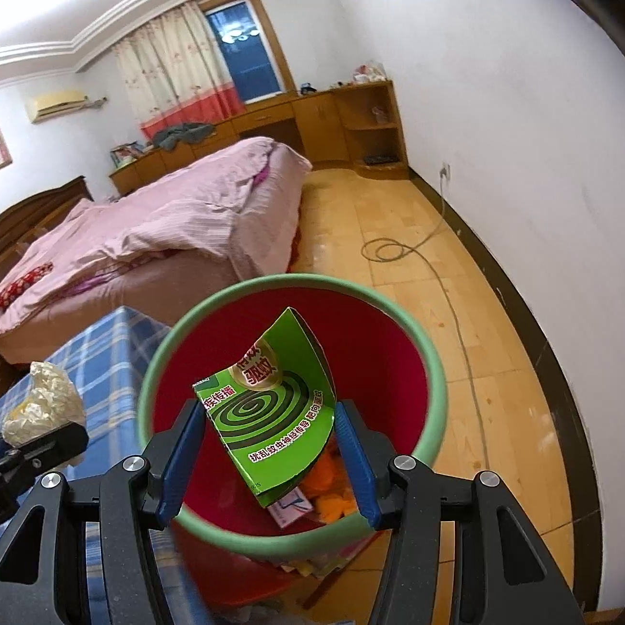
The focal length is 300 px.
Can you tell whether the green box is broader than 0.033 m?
yes
